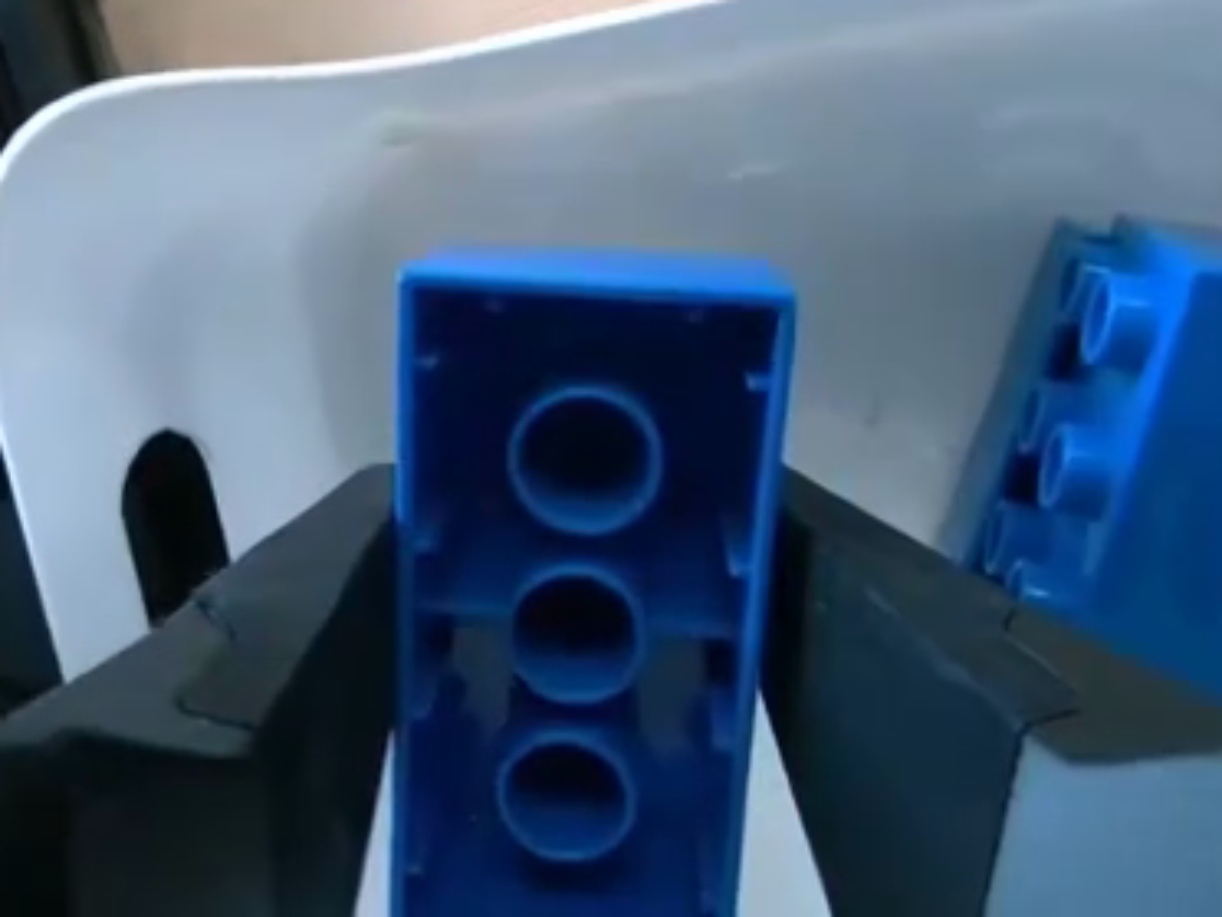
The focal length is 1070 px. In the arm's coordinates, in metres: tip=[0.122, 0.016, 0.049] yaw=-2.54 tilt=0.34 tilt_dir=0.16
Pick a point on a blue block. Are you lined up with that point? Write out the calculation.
Blue block: at (586, 573)
Spot straight below the gripper: (585, 520)
Gap right in the image ≈ 0.004 m
Gap up in the image ≈ 0.004 m
Image right, in the arm's axes = (cos(yaw), sin(yaw)) = (cos(-2.54), sin(-2.54)) = (-0.824, -0.566)
Image up, in the arm's axes = (-sin(yaw), cos(yaw)) = (0.566, -0.824)
Move = gap right · image right + gap up · image up = 0.004 · (-0.824, -0.566) + 0.004 · (0.566, -0.824) = (-0.001, -0.006) m
Target = tip + move = (0.122, 0.016) + (-0.001, -0.006) = (0.121, 0.010) m
Length of the move = √((-0.001)² + (-0.006)²) = 0.006 m
Lined up (within 0.02 m)? 0.006 < 0.02, so yes
